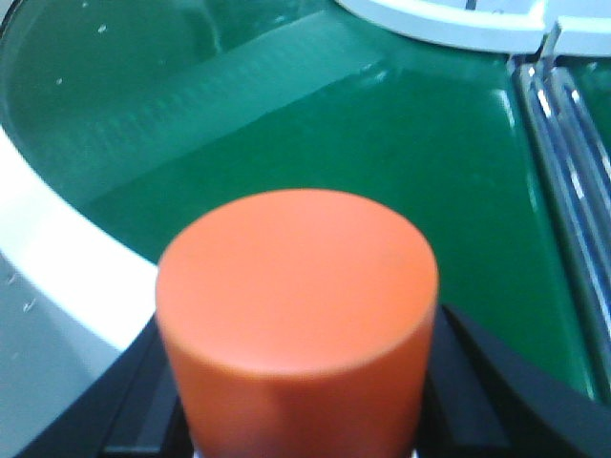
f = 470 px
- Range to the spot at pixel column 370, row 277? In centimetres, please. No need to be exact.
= 8
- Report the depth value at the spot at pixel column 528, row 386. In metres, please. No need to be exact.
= 0.08
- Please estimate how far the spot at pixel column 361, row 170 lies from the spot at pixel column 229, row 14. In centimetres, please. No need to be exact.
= 39
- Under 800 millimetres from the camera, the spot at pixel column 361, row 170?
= Yes
